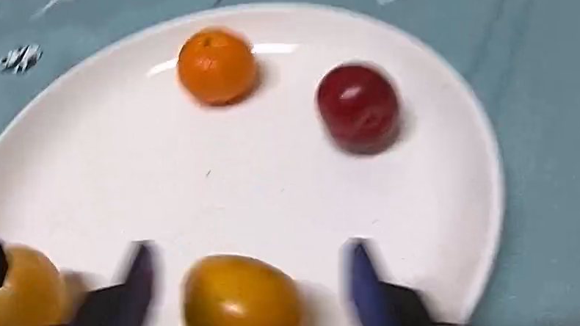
[request] If the picture were mirrored top-to-bottom, would the red tomato at x=356, y=99 then sit nearer the top edge than the small yellow fruit at x=34, y=298?
[reply] No.
[request] If the photo is flipped horizontally, on which side of the small yellow fruit at x=34, y=298 would the red tomato at x=356, y=99 appear: right or left?
[reply] Left.
[request] If a flashlight at the small yellow fruit at x=34, y=298 were aimed straight at the red tomato at x=356, y=99, which way across the photo would its beam point, left or right?
[reply] Right.
